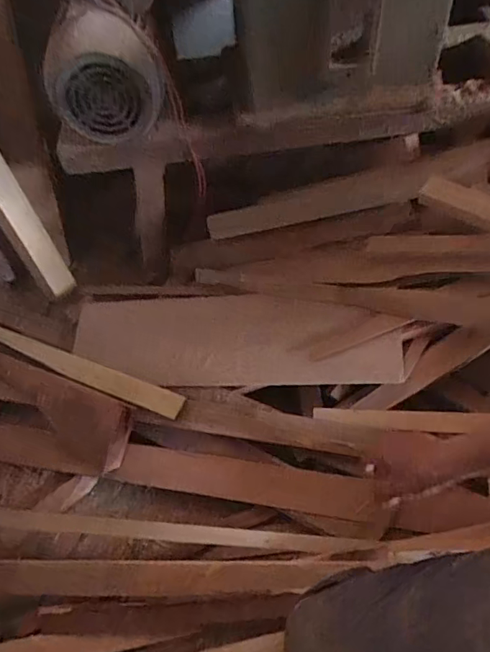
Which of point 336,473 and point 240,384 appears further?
point 240,384

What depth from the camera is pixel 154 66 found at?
2.411 ft

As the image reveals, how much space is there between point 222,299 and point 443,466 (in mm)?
445

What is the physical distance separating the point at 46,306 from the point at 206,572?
2.073 feet

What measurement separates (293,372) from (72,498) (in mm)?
406

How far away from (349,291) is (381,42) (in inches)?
19.23

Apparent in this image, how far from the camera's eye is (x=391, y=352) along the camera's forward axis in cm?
76.0

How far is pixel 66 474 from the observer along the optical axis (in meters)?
0.787

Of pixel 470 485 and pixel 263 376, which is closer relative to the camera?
pixel 470 485

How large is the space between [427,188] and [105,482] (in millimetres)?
703

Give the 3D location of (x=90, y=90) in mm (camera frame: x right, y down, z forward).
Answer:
(-225, -342, 711)

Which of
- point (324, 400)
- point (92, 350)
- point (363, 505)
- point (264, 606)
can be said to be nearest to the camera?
point (264, 606)

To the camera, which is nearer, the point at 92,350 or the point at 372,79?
the point at 372,79

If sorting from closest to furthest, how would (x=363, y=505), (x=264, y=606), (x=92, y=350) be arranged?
(x=264, y=606), (x=363, y=505), (x=92, y=350)

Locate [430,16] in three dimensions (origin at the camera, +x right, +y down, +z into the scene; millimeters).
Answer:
(310, -519, 814)

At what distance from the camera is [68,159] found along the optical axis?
2.713 feet

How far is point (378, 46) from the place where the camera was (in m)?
0.919

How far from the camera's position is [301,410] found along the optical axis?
2.564 feet

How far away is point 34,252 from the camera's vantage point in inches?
37.93

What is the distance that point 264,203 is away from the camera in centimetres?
87.2

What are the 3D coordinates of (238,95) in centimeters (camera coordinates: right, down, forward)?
(-1.3, -46.2, 97.7)

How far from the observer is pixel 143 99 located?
0.744m

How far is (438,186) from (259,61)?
1.304 feet
